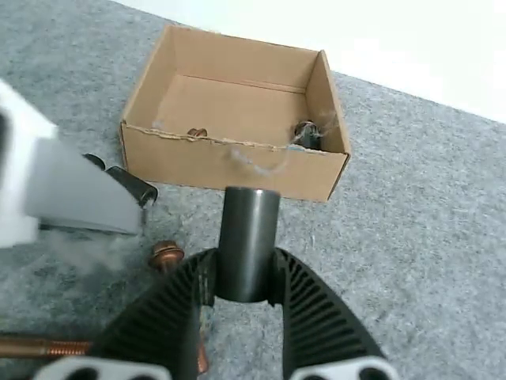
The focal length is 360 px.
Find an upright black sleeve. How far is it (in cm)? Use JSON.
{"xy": [247, 237], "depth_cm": 11.8}
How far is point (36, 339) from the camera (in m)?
0.173
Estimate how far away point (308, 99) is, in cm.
35.8
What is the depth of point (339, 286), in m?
0.226
